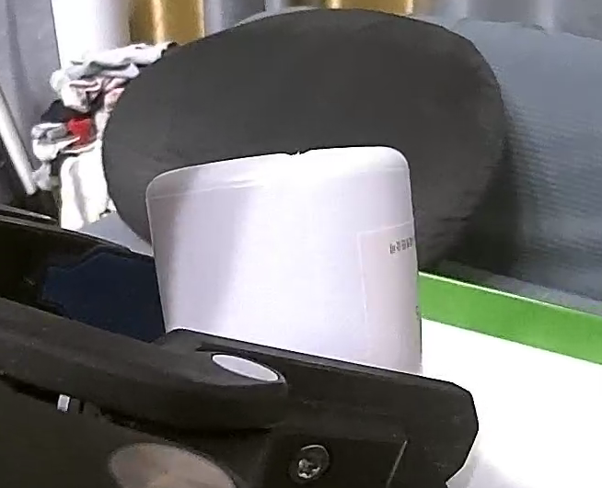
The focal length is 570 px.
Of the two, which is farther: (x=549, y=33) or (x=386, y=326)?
(x=549, y=33)

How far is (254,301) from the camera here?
8.1 cm

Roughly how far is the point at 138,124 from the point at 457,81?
292 millimetres

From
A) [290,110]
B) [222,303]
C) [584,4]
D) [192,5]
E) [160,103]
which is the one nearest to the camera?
[222,303]

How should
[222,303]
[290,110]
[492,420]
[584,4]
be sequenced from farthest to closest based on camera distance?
[584,4] → [290,110] → [492,420] → [222,303]

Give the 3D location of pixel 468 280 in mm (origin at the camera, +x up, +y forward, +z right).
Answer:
(-30, 480, 145)

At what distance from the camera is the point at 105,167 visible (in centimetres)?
52.7

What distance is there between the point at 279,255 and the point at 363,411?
0.024 metres

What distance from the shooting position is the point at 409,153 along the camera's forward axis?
396 mm

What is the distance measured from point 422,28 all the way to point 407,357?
483 mm

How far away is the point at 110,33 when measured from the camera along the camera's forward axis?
3.520 ft

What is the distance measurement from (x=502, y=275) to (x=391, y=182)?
444 millimetres

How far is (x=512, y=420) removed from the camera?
0.287m

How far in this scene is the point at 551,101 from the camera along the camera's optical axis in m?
0.474

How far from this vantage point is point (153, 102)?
52.6 centimetres

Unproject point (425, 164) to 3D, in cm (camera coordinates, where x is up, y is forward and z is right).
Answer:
(5.6, 38.5, 8.6)

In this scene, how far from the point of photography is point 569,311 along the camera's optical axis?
302 millimetres

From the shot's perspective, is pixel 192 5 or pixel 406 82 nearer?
pixel 406 82

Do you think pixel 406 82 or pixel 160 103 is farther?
pixel 160 103

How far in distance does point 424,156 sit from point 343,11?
0.257 m

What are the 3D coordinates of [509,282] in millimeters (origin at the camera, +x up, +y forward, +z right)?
(-31, 477, 184)

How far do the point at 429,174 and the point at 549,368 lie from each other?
0.151 m

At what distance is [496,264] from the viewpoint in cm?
51.7
